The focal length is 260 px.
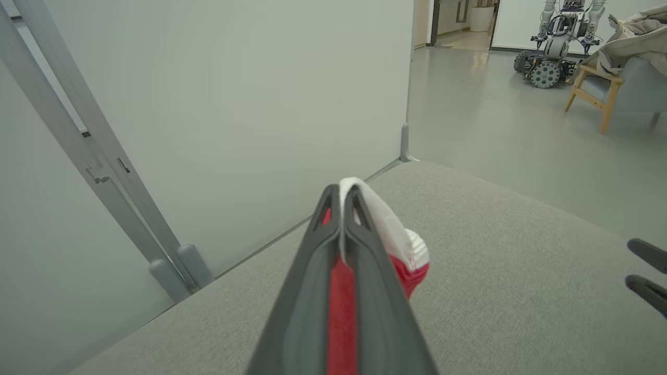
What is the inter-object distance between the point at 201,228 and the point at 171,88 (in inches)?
13.81

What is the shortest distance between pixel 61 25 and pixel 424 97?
2.408 metres

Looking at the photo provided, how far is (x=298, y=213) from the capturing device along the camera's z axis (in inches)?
34.75

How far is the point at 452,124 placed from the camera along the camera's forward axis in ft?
6.128

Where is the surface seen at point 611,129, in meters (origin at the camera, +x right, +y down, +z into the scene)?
(1.828, -0.325, 1.581)

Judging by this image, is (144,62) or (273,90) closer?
(144,62)

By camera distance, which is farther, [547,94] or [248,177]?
[547,94]

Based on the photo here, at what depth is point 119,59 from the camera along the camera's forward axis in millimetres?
426

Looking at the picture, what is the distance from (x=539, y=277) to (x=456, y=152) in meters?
1.253

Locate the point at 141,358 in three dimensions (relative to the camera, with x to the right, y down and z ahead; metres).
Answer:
(-0.245, 0.230, 0.311)

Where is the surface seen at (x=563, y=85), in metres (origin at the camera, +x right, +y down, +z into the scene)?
(2.076, -0.852, 2.214)

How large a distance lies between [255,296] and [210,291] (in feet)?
0.265

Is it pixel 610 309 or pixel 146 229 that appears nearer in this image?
pixel 610 309

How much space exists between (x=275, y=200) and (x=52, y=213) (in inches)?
19.22

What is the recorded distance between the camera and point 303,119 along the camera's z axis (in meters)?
0.746

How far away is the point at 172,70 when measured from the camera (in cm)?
48.7

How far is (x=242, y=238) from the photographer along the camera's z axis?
0.760m

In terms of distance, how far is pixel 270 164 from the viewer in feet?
2.390

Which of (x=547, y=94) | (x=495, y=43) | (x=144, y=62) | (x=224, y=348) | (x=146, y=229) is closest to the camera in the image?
(x=224, y=348)

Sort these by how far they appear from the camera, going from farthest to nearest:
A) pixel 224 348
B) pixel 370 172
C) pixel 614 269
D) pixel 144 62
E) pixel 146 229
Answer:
pixel 370 172
pixel 146 229
pixel 144 62
pixel 614 269
pixel 224 348

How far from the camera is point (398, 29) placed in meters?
0.880

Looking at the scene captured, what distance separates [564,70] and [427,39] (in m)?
2.231

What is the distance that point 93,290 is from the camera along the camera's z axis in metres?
0.531
